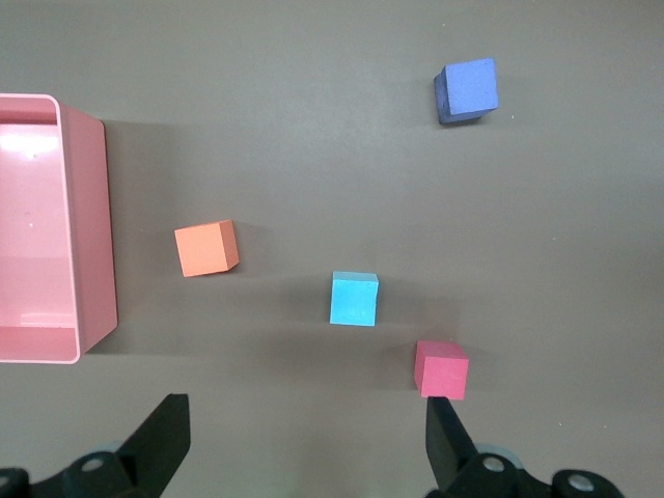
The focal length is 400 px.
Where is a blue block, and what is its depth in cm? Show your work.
Pixel: (467, 87)
Opposite edges: (436, 95), (496, 86)
Size in the image = √((496 - 436)² + (95 - 86)²) = 61 px
Physical size ≈ 7.3 cm
Depth = focal length · physical size / size in the image = 400 · 7.3 / 61 = 47.9 cm
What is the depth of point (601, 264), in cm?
56.7
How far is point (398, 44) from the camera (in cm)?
52.9
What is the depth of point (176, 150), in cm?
55.8
